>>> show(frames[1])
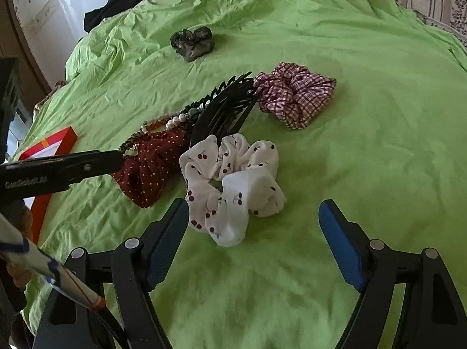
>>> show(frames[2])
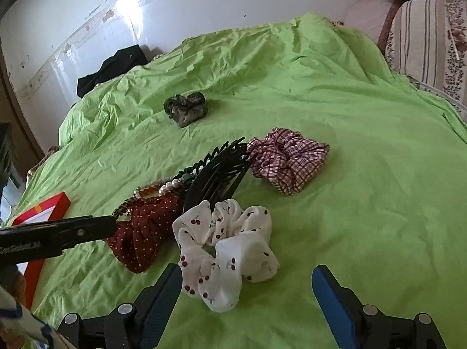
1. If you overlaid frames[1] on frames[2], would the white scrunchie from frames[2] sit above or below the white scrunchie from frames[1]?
below
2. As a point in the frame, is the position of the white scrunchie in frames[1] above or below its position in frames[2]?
above
